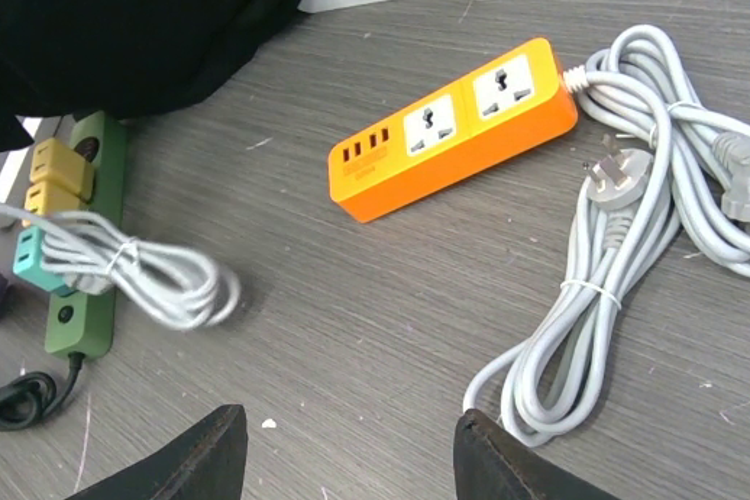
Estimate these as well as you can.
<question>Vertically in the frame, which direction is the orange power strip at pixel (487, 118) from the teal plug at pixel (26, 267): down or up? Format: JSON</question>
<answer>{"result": "up"}</answer>
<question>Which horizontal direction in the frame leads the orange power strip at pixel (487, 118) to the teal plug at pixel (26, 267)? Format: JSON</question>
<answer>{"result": "left"}</answer>
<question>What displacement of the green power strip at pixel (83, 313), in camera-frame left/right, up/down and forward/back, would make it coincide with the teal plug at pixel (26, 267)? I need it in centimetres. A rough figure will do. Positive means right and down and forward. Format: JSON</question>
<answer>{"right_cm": -3, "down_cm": -3, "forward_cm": -3}</answer>
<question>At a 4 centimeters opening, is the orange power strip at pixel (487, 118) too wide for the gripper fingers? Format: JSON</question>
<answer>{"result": true}</answer>
